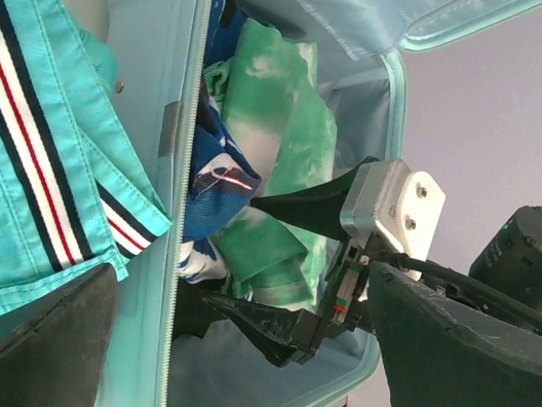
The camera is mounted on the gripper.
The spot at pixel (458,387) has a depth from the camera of 8.8 centimeters.
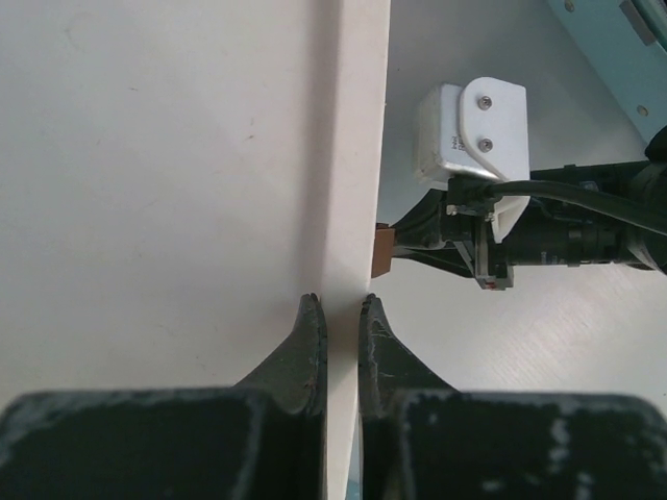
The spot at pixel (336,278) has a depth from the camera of 13.6 centimeters.
